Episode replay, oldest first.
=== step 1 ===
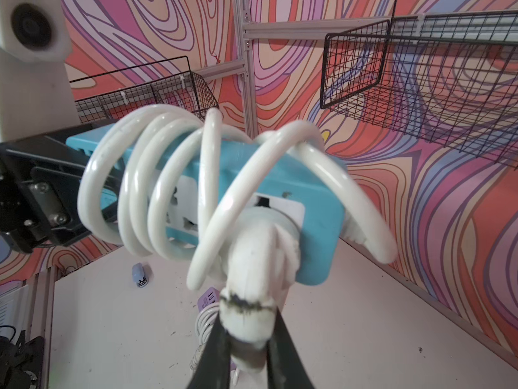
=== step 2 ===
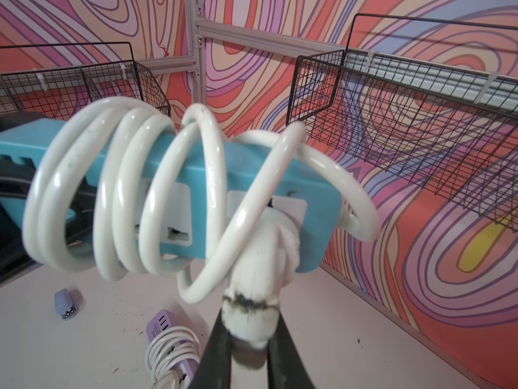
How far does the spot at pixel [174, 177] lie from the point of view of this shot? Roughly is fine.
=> 0.08 m.
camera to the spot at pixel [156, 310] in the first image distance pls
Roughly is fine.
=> 0.49 m.
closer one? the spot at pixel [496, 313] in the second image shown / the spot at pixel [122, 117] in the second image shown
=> The spot at pixel [122, 117] in the second image shown.
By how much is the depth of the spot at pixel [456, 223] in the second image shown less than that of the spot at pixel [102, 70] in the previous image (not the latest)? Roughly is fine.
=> 0.07 m.
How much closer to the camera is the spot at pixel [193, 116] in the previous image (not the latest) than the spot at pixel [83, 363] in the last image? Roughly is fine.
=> 0.27 m.
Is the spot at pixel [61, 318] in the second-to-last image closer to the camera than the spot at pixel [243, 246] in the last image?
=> No.
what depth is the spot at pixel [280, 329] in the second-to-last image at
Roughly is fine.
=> 0.07 m.
